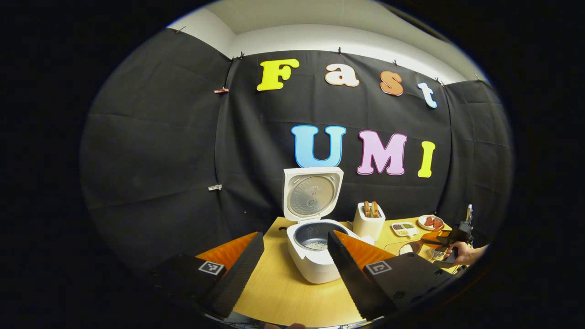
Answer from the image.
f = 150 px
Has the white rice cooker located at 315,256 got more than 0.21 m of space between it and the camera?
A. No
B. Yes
B.
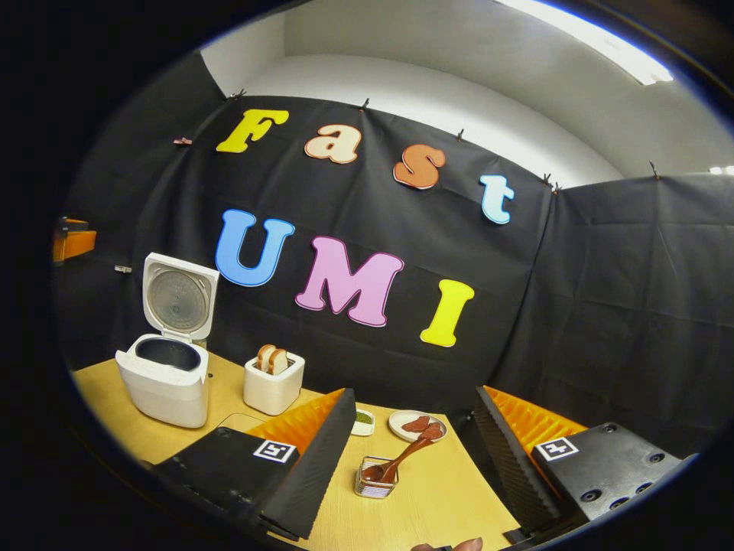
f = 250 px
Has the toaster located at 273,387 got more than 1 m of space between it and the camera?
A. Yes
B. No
B.
